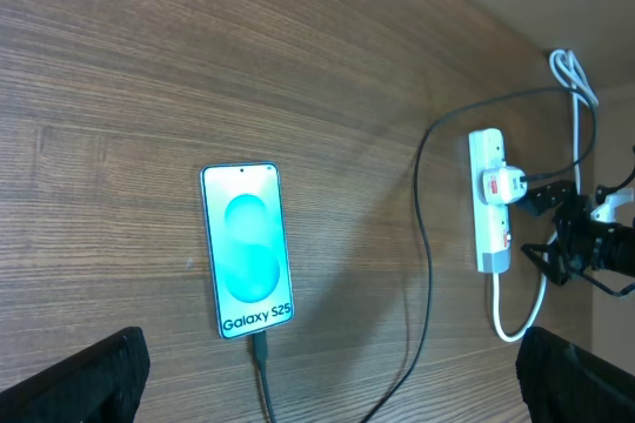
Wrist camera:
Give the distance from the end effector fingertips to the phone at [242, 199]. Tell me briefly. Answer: My estimate: 25.1 centimeters.
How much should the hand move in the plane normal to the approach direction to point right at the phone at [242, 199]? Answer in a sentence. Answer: It's 8.0 centimeters to the left and 6.2 centimeters down in the gripper's frame.
